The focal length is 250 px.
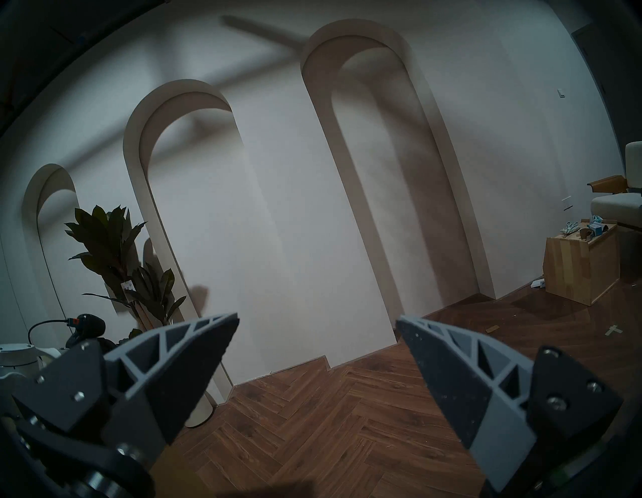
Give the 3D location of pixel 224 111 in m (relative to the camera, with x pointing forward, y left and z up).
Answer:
(1.616, 0.658, 0.971)

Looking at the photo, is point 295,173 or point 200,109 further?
point 200,109

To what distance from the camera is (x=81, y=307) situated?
169.2 centimetres

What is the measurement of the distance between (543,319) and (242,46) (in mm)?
2488

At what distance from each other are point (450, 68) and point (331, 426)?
231.0cm

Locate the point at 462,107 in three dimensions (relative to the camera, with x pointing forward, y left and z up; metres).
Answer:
(1.494, -0.982, 0.960)

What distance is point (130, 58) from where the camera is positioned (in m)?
1.369

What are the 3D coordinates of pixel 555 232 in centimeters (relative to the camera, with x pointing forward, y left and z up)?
(159.2, -184.0, 12.7)

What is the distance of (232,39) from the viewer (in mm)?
1399

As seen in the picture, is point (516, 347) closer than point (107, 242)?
Yes

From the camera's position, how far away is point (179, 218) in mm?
1682

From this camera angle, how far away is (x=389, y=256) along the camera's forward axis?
1756 millimetres

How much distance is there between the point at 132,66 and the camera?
137.8 centimetres

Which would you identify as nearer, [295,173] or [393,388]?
[393,388]

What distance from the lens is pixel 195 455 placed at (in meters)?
1.137

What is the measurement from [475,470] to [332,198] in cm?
145.6

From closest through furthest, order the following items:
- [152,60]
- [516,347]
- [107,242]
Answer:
[516,347]
[107,242]
[152,60]

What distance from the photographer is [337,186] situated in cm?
151.5

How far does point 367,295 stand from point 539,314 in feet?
3.440

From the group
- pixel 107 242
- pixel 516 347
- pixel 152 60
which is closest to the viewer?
pixel 516 347

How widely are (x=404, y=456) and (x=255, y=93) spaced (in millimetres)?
2020

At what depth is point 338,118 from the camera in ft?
5.464

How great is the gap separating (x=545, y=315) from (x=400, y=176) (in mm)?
1273
